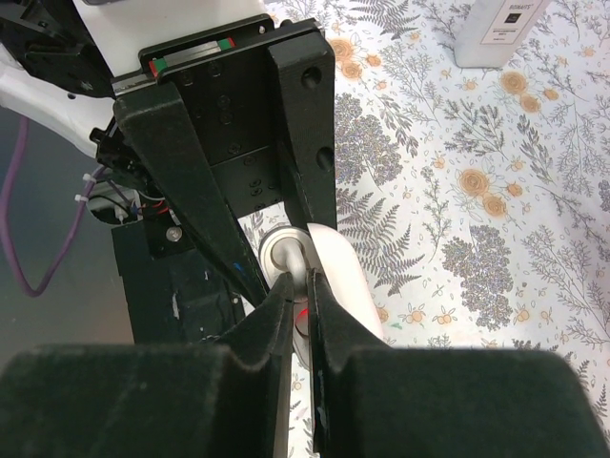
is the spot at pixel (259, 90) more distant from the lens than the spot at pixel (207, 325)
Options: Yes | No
No
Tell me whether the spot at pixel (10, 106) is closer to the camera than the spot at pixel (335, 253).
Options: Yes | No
No
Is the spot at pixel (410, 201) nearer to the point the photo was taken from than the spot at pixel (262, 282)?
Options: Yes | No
No
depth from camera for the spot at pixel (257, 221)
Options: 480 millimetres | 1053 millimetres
480 millimetres
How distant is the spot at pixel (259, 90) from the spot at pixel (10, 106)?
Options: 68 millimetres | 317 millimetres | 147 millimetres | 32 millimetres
317 millimetres
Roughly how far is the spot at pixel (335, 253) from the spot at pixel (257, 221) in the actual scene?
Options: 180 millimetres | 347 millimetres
347 millimetres
